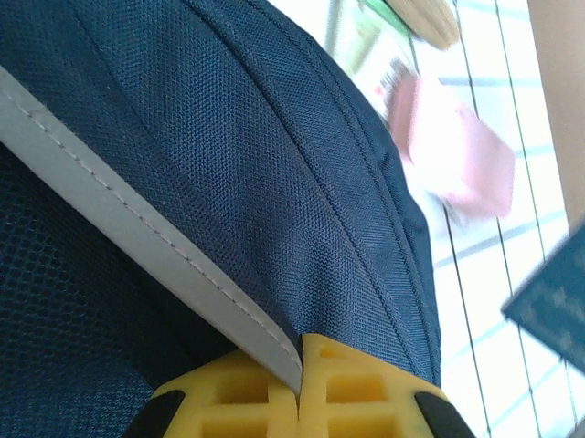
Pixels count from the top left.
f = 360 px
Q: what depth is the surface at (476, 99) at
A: About 44.9cm
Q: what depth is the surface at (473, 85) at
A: About 44.8cm
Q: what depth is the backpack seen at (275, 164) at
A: About 10.4cm
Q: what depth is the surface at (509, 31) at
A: About 50.9cm
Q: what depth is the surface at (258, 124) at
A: About 10.4cm
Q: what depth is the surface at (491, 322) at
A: About 42.7cm
